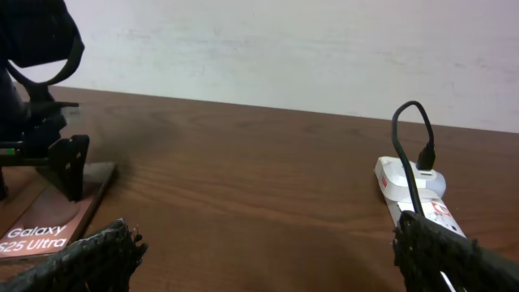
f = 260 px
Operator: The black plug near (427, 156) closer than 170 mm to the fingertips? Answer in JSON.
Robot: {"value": false}
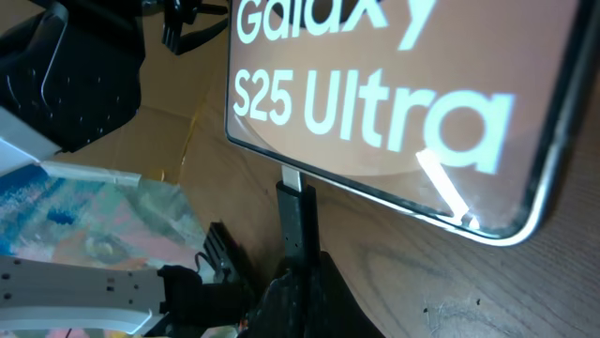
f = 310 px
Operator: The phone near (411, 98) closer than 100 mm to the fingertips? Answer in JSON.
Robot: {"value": true}
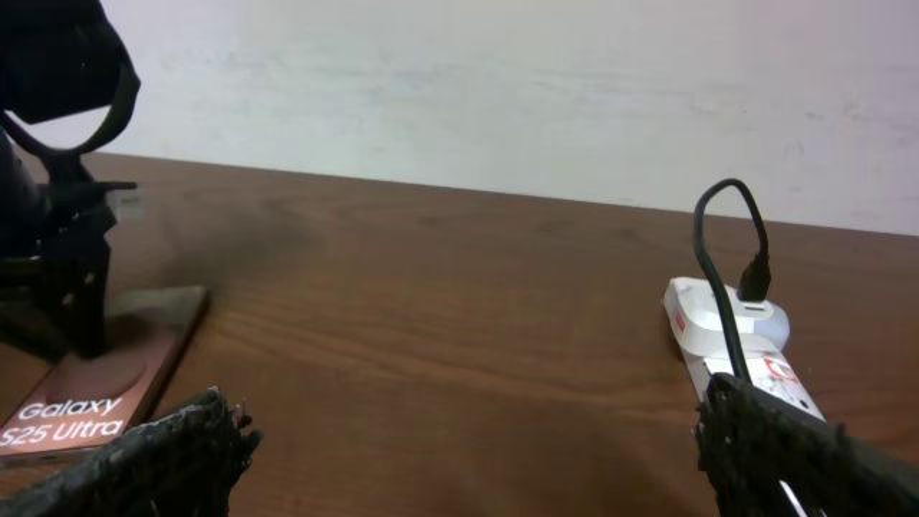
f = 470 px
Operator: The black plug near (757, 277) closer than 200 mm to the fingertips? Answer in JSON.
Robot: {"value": false}
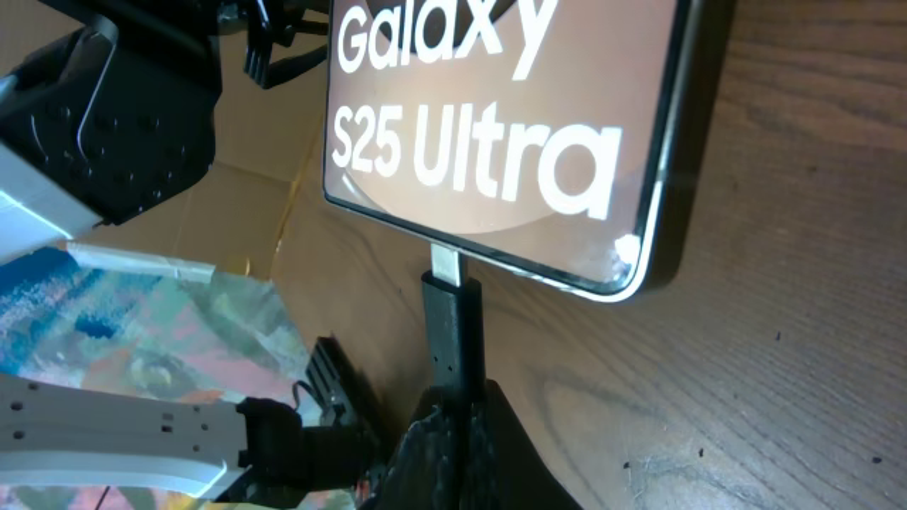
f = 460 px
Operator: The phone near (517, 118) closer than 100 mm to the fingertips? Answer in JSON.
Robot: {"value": true}
